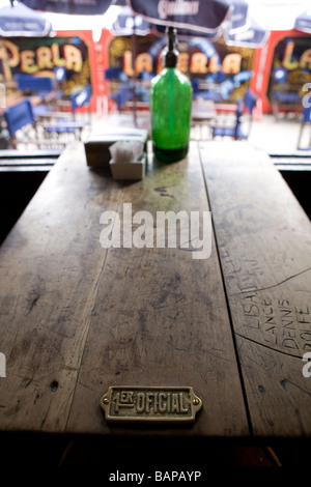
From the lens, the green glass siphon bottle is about 34.6 inches away.
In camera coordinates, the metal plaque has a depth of 17.4 inches.
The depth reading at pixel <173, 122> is 35.0 inches.
